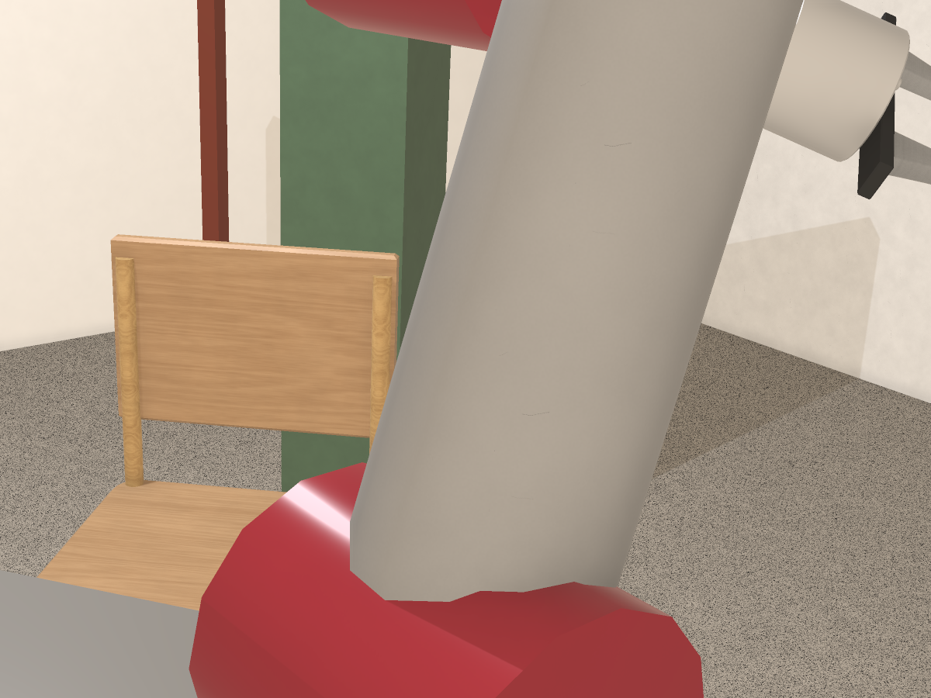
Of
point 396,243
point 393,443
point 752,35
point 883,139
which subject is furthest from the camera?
point 396,243

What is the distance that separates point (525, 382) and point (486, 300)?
25 millimetres

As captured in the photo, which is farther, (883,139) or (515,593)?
(883,139)

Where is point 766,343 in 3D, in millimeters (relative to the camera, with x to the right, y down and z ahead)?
(970, -19, 4292)

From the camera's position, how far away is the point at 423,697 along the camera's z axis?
1.124ft

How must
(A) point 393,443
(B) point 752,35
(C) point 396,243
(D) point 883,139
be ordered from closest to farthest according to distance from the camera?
(B) point 752,35 → (A) point 393,443 → (D) point 883,139 → (C) point 396,243

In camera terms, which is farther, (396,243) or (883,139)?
(396,243)

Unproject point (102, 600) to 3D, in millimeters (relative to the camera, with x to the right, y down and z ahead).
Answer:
(-215, 149, 787)

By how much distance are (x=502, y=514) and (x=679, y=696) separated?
8.1 centimetres

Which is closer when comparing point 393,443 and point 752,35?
point 752,35

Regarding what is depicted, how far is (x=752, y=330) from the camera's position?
14.192ft

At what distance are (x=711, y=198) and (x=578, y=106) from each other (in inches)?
1.77

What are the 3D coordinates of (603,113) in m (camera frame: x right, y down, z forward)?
(0.036, -0.061, 0.346)

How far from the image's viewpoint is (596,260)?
351 mm

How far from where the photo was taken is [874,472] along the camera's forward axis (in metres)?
3.362

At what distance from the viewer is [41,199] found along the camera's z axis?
12.772 feet

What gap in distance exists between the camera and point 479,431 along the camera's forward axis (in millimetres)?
358

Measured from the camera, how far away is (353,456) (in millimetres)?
2971

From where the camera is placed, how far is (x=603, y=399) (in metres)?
0.358

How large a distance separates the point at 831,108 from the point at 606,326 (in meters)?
0.232

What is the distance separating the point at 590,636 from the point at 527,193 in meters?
0.118

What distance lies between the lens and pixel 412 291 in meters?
2.887

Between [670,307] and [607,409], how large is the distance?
0.107ft
